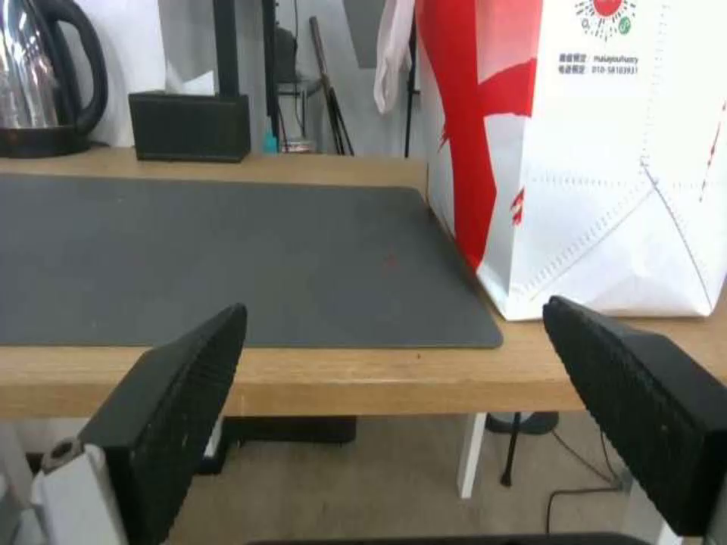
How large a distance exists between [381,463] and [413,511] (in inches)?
6.52

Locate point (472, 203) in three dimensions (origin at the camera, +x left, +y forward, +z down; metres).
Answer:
(-0.097, 0.329, -0.050)

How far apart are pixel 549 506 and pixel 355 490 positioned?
631 millimetres

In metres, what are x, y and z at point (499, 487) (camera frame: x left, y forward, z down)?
(-0.447, 1.218, 0.524)

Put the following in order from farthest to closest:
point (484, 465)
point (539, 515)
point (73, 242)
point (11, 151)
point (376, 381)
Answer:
point (484, 465) → point (539, 515) → point (11, 151) → point (73, 242) → point (376, 381)

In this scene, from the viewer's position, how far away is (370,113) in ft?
9.906

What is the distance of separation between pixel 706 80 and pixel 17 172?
0.905 m

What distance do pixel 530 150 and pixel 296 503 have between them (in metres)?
1.084

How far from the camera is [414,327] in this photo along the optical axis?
299mm

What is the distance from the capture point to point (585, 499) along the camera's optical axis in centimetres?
121.8

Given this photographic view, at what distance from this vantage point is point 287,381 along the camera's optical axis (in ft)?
0.799

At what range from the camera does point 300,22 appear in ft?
8.993

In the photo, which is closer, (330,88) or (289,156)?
(289,156)

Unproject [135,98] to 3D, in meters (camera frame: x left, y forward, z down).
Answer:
(0.437, 0.686, -0.256)

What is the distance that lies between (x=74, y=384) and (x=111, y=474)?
0.218 meters

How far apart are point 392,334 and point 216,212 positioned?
0.321m

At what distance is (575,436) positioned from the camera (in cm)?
142.5

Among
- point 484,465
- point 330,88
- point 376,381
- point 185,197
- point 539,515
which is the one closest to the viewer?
point 376,381

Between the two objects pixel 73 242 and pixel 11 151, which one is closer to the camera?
pixel 73 242

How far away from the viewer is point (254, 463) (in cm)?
121.5

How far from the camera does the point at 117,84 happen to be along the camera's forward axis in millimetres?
785

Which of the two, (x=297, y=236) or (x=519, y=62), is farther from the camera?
(x=297, y=236)

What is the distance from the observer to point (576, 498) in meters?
1.219
